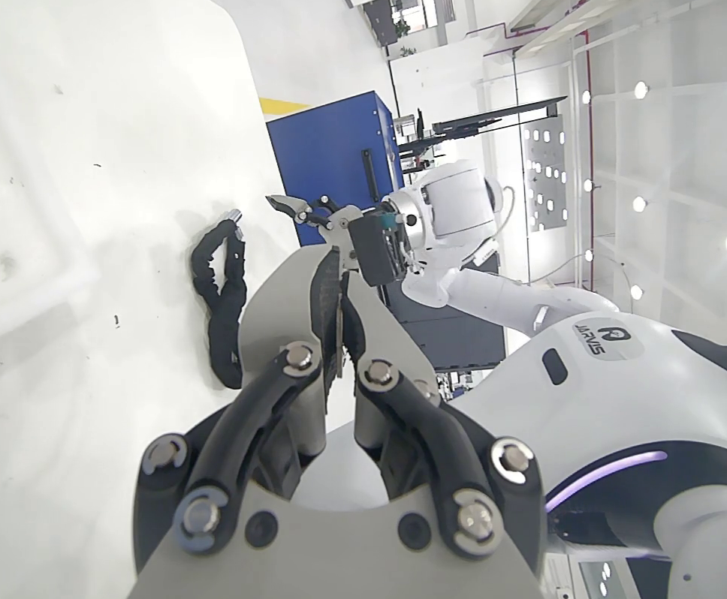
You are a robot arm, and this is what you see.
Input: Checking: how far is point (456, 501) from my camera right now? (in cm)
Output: ~6.4 centimeters
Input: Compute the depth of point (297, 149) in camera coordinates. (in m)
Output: ~0.932 meters
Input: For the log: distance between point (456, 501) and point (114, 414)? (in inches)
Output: ~13.4 inches
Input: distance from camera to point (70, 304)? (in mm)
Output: ~271 millimeters
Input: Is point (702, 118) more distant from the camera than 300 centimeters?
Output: yes
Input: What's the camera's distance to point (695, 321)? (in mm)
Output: ~5106 millimeters
